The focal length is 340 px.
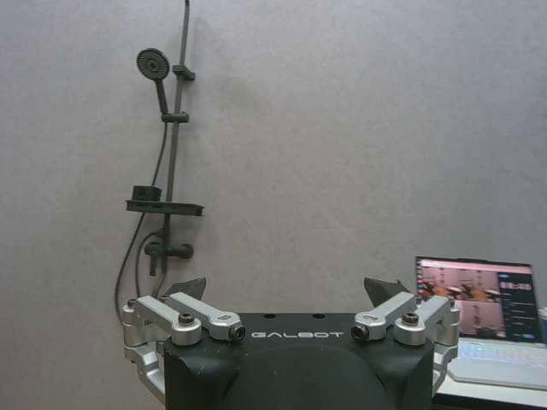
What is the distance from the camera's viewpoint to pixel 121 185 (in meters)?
1.343

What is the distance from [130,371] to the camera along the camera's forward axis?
4.183 feet

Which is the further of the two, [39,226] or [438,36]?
[39,226]

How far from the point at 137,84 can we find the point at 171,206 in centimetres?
55.9

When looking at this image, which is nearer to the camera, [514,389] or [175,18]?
[514,389]

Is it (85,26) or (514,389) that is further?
(85,26)

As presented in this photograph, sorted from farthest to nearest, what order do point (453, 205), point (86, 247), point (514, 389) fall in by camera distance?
1. point (86, 247)
2. point (453, 205)
3. point (514, 389)

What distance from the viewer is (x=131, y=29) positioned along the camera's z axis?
1391 mm

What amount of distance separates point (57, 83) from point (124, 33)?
360 millimetres

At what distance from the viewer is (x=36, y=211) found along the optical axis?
1394mm

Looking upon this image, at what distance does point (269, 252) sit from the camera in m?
1.242

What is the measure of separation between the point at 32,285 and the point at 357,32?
1637mm

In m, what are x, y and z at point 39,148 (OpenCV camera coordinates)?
(-0.983, -0.252, 1.415)

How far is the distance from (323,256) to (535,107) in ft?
2.917

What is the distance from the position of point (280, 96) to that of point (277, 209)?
1.426 feet

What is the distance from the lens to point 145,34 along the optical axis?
137.9 centimetres

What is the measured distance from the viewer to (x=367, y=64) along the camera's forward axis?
1.238 meters

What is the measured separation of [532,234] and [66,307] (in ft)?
5.718

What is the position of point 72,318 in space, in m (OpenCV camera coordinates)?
(-0.795, 0.444, 1.332)

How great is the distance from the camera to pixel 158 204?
120.3 cm

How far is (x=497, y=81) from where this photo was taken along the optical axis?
3.834 feet

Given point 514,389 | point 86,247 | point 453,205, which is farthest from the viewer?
point 86,247

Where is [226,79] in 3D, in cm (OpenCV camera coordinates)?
(-17.5, -50.5, 131.5)
